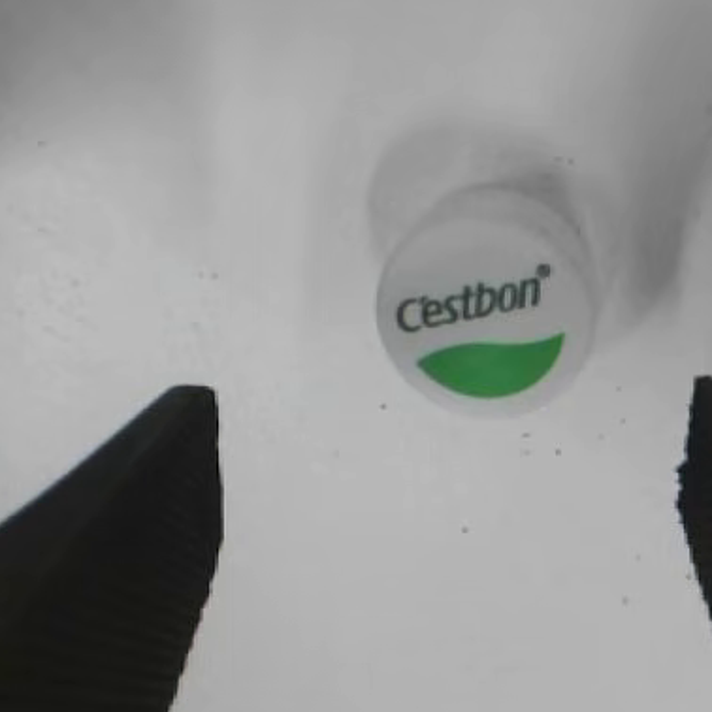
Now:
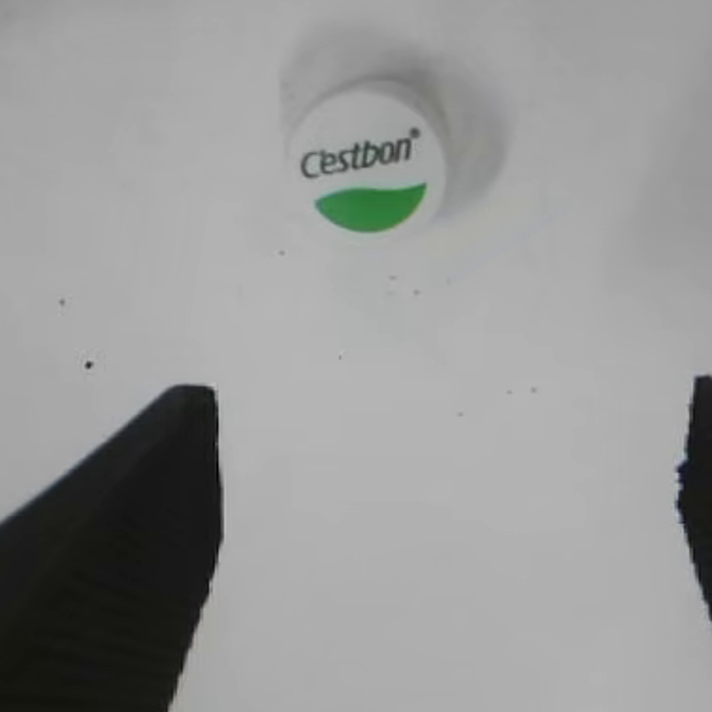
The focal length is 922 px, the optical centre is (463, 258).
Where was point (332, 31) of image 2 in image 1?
[427, 132]
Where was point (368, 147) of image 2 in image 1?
[482, 291]
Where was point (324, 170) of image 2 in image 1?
[427, 321]
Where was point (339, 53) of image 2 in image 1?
[439, 160]
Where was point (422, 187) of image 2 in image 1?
[559, 338]
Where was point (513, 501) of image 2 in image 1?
[699, 708]
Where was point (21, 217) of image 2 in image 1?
[76, 371]
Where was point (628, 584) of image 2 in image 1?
out of view
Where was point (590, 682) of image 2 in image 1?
out of view
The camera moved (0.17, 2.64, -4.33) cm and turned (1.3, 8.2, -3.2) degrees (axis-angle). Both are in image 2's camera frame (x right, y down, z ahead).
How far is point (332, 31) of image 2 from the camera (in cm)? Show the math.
In image 1: (427, 132)
Lens distortion: small
Without the rotation = (427, 132) rotated by (-1.3, -8.2, 3.2) degrees = (300, 146)
Parallax in y = 146 - 31 = 115 px
Pixels from centre = 146 - 258 = -112 px
Depth = (focal length * move down - pixels from centre * move ahead) / parallax = (922 * 2.64 - (-112) * (-4.33)) / 115 = (2434.08 - 484.96) / 115 = 1949.12 / 115 = 16.9 cm
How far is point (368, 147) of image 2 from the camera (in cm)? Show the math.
In image 1: (482, 291)
Lens distortion: small
Without the rotation = (482, 291) rotated by (-1.3, -8.2, 3.2) degrees = (347, 310)
Parallax in y = 310 - 147 = 163 px
Pixels from centre = 310 - 258 = 52 px
Depth = (focal length * move down - pixels from centre * move ahead) / parallax = (922 * 2.64 - 52 * (-4.33)) / 163 = (2434.08 - (-225.16)) / 163 = 2659.24 / 163 = 16.3 cm
